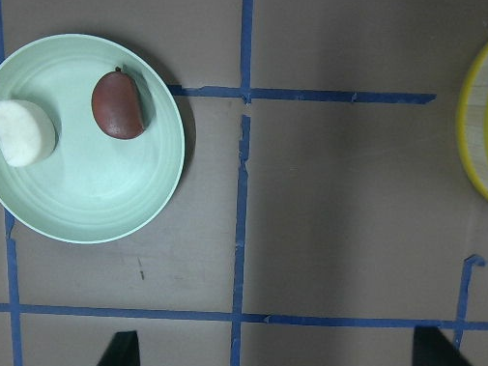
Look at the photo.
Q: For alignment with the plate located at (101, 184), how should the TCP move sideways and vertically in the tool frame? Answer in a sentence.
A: Relative to where the gripper currently aims, the plate located at (101, 184) lies 15.4 cm to the left and 2.0 cm up.
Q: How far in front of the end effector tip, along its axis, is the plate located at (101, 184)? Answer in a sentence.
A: The remaining forward travel before the fingers are even with the plate located at (101, 184) is 29.9 cm.
